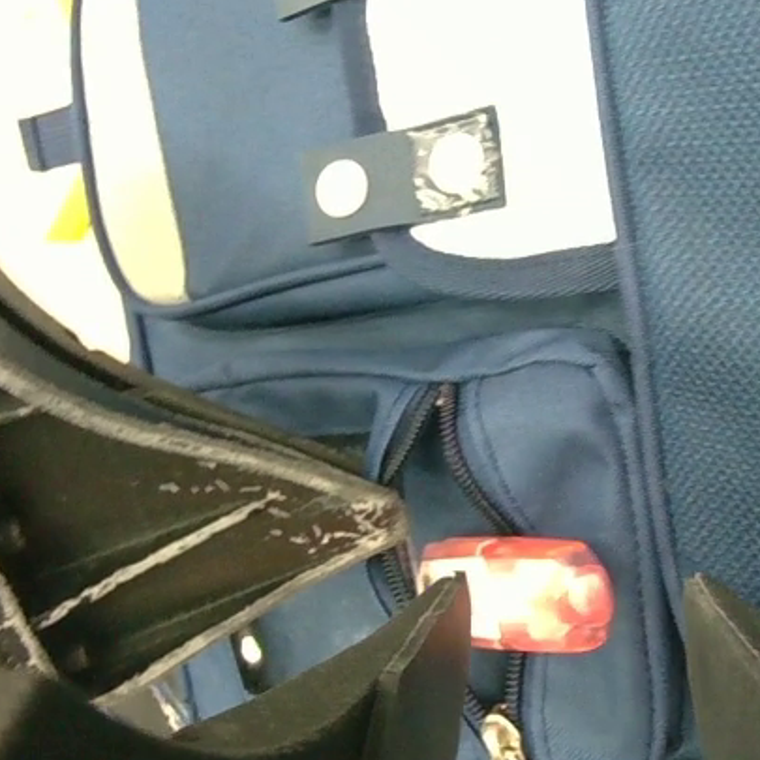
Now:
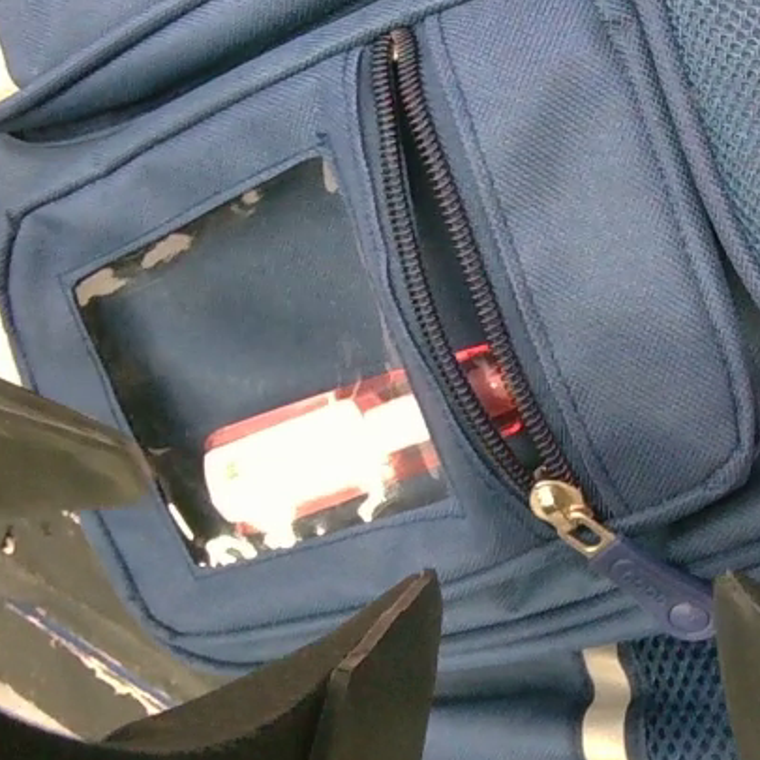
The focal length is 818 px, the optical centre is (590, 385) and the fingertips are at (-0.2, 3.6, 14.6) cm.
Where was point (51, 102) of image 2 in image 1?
[209, 314]
